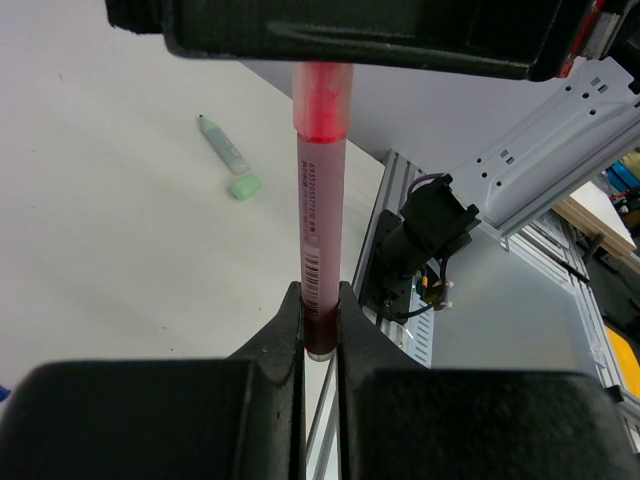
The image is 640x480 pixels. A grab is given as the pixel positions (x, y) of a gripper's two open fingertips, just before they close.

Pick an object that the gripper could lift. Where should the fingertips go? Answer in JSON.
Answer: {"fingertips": [[233, 177], [257, 202]]}

